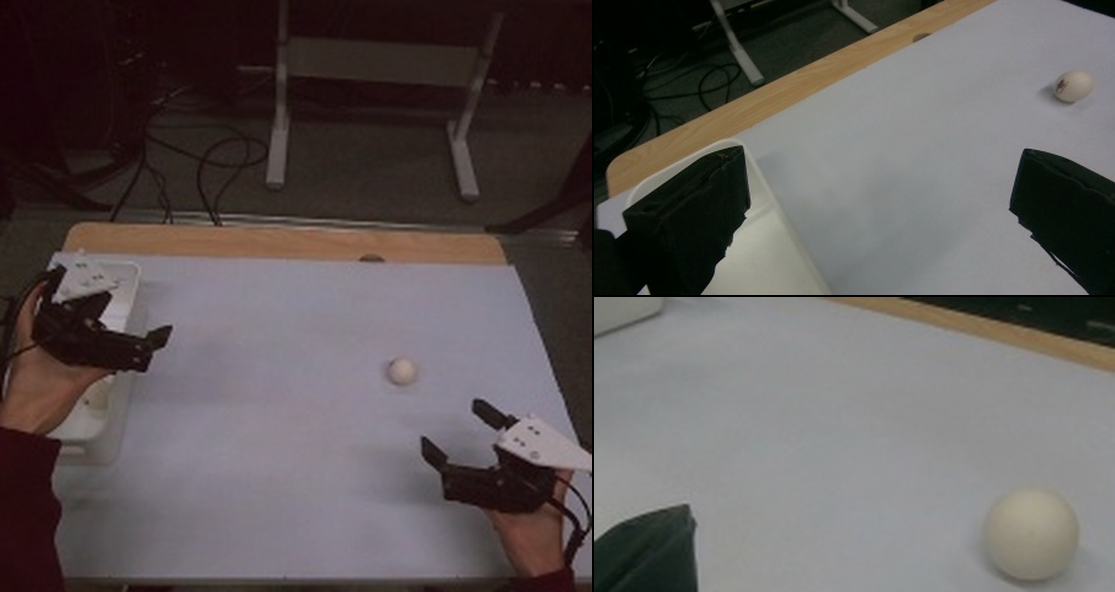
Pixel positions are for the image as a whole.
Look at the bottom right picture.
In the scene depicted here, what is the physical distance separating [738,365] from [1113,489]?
0.28 m

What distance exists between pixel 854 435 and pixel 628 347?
8.71 inches

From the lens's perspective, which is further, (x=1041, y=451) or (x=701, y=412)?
(x=701, y=412)

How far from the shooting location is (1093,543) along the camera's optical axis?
261 millimetres

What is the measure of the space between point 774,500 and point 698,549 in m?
0.05

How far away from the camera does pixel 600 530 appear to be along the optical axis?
0.27 m

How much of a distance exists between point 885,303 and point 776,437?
310 mm

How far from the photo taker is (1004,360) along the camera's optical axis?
1.431ft

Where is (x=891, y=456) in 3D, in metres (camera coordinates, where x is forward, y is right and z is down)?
(0.327, 0.021, 0.007)

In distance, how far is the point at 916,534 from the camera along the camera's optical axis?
269 millimetres

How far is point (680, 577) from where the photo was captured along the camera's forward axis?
3.26 inches

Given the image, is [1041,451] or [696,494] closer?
[696,494]

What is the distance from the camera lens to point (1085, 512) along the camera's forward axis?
28.1 centimetres

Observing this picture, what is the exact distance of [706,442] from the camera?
1.116ft

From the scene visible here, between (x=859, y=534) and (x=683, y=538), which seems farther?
(x=859, y=534)

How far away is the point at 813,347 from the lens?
0.46 m

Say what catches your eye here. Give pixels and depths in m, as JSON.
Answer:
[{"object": "ball", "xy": [1030, 534], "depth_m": 0.222}]

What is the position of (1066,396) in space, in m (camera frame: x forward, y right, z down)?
(0.387, 0.146, -0.033)
